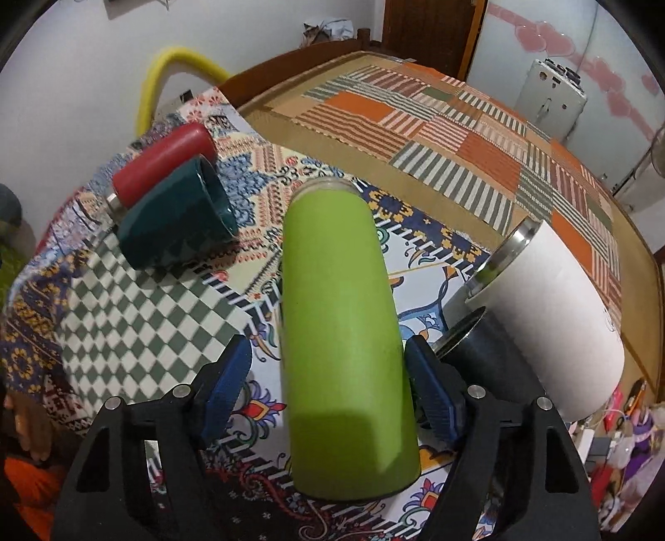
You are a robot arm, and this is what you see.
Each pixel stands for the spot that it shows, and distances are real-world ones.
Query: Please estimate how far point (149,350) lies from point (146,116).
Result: Approximately 119.7 cm
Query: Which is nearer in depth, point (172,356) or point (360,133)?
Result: Point (172,356)
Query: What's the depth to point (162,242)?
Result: Approximately 15.1 cm
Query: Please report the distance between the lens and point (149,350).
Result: Approximately 16.2 cm
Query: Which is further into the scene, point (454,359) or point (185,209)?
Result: Point (185,209)
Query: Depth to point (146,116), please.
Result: Approximately 78.1 cm
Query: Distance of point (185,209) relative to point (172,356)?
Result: Approximately 10.7 cm
